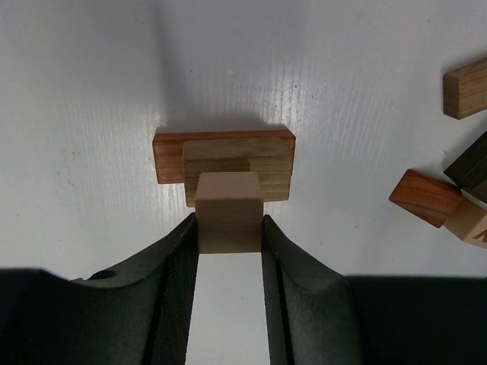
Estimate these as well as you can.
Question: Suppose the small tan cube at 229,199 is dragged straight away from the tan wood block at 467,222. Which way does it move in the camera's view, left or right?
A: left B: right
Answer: A

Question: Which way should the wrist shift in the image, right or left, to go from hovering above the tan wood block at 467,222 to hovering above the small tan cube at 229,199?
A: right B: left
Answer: B

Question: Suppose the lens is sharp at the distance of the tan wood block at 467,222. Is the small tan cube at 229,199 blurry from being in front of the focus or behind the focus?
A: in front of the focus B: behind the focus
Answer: A

